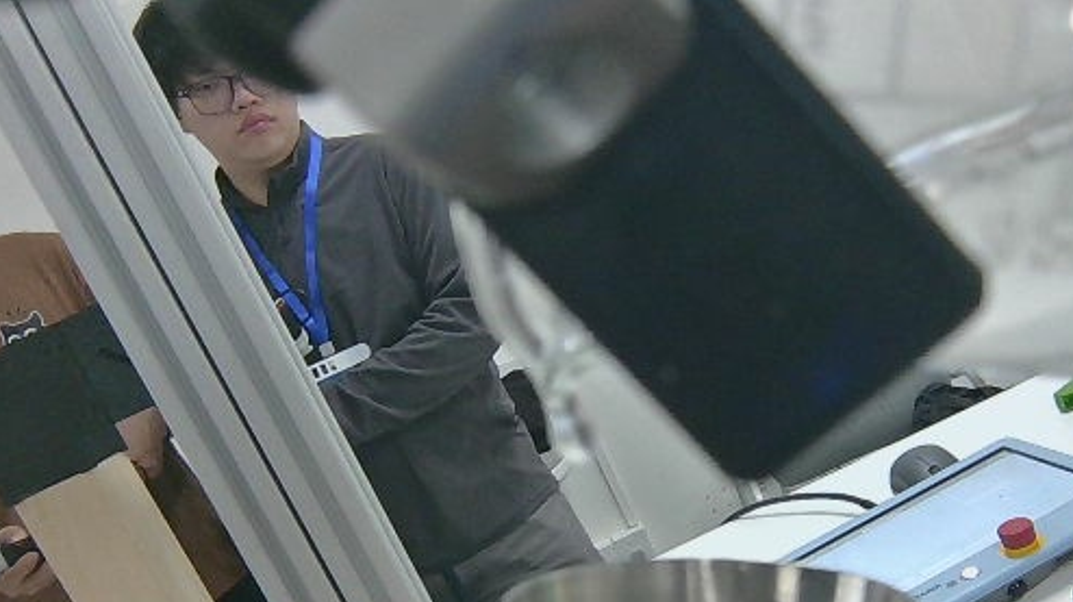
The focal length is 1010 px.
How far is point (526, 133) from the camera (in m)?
0.124
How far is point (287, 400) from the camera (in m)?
0.457
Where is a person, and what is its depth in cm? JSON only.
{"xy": [389, 392], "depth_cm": 137.3}
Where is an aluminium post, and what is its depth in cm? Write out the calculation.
Position in the image: (226, 459)
Endpoints: (200, 475), (325, 405)
Apparent span = √((325 - 200)² + (475 - 405)²) = 143 px
Real span ≈ 6.4 cm
Distance from the camera = focal length · real span / apparent span = 1010 · 6.4 / 143 = 45.2 cm
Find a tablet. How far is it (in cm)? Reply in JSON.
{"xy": [967, 542], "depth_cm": 88.2}
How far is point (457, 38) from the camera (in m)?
0.115
